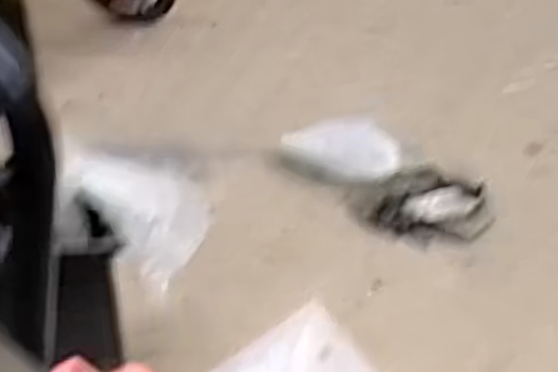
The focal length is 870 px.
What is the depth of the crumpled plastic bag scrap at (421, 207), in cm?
186.0
